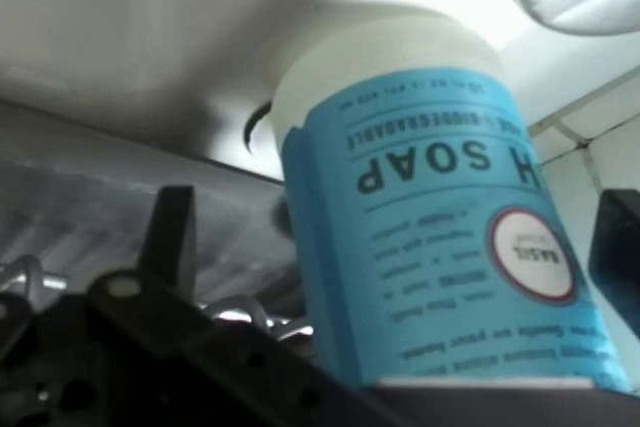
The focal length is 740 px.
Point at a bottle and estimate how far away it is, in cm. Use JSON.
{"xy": [446, 285], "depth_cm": 13.9}
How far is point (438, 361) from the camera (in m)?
0.133
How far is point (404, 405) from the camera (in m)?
0.090
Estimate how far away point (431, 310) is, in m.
0.138
